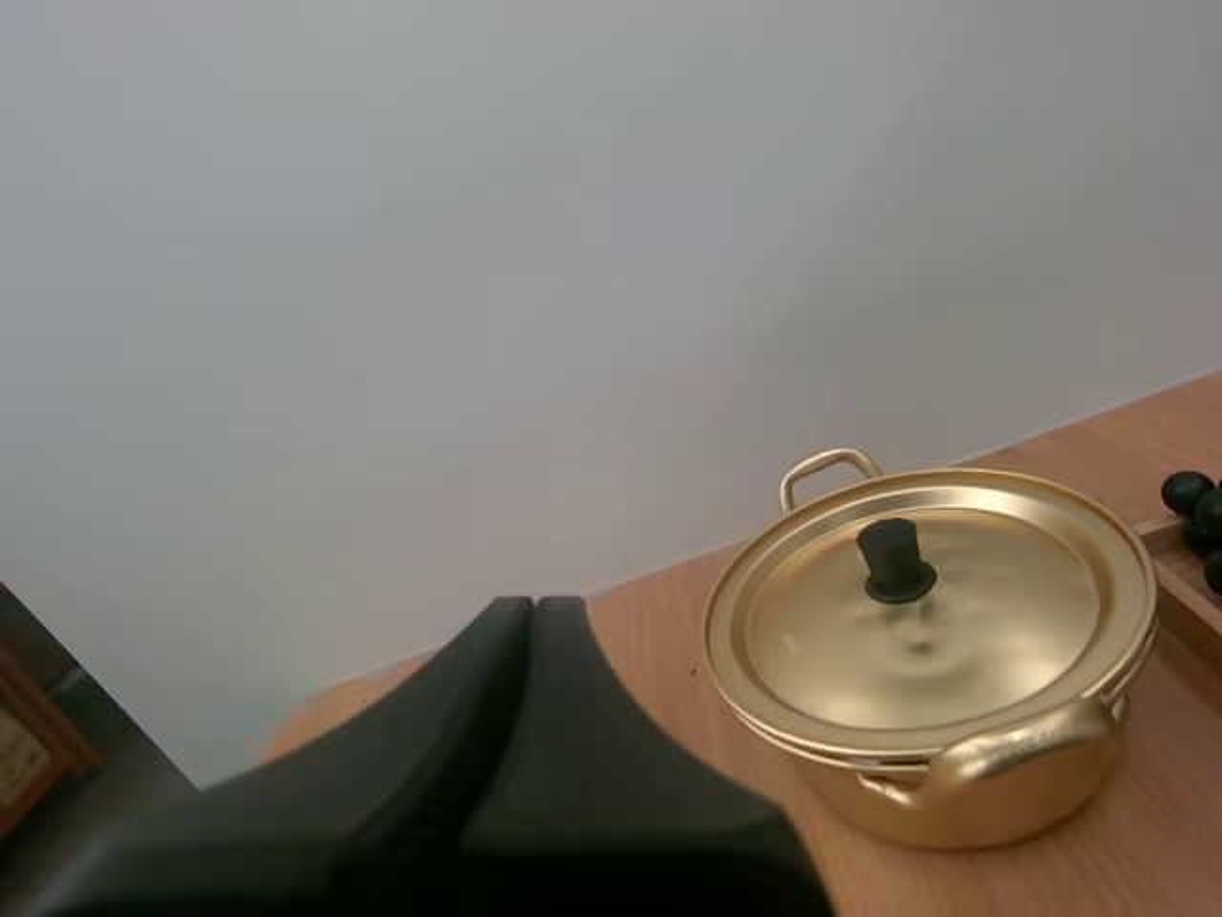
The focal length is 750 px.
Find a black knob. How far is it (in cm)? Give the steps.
Pixel: (902, 577)
Opposite edges: (889, 520), (904, 603)
Apparent span = √((904 - 889)² + (603 - 520)²) = 84 px
Physical span ≈ 3.2 cm
Depth = focal length × physical span / apparent span = 750 × 3.2 / 84 = 28.6 cm
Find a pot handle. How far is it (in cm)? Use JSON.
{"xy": [1079, 730], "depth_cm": 19.5}
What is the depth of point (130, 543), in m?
0.52
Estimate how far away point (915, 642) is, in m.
0.27
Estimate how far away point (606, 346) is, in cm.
46.6
